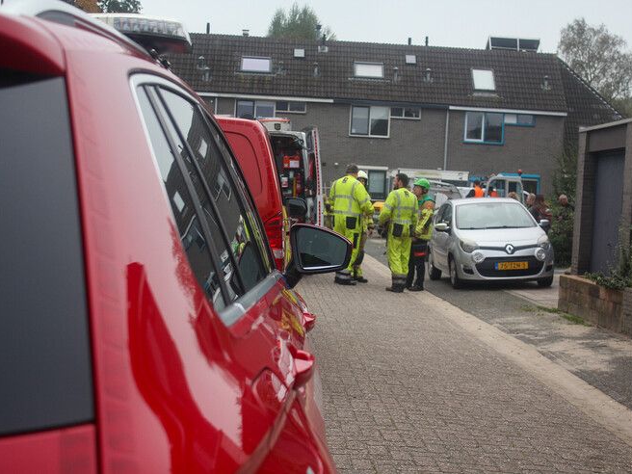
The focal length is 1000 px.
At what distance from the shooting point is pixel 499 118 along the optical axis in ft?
150

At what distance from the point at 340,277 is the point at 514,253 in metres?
3.00

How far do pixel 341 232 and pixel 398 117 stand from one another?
97.5ft

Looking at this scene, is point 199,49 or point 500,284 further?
point 199,49

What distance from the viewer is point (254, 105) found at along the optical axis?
1785 inches

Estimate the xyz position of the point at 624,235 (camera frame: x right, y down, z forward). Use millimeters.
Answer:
(3770, -18, 12205)

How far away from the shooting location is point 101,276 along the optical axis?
128 centimetres

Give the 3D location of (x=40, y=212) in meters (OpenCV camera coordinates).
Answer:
(-0.35, -0.03, 1.29)

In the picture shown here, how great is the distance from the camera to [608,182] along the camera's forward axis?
13.7 m

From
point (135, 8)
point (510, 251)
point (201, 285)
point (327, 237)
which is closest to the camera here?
point (201, 285)

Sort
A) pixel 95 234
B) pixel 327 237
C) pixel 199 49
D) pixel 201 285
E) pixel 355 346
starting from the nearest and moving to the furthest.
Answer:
pixel 95 234, pixel 201 285, pixel 327 237, pixel 355 346, pixel 199 49

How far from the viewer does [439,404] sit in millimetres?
7171

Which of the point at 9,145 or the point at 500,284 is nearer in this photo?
the point at 9,145

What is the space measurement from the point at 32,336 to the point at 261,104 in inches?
1757

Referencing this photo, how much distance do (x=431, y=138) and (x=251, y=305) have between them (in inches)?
1732

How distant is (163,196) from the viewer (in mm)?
1566

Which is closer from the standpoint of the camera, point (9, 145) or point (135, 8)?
point (9, 145)

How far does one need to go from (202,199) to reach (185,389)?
0.88 metres

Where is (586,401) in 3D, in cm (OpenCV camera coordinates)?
(211, 128, 782)

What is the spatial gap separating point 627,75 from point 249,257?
71.5m

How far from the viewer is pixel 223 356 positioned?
5.02 ft

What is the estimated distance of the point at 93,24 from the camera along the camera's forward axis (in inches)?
74.5

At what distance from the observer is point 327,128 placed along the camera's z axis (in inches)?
1783
